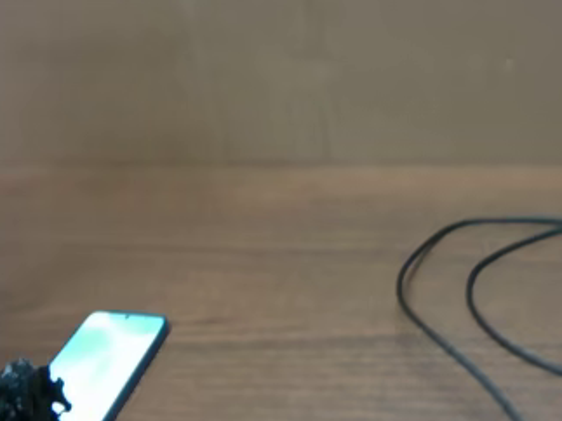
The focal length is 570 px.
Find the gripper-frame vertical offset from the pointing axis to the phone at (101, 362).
22.1 centimeters down
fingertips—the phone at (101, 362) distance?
38.1 centimeters
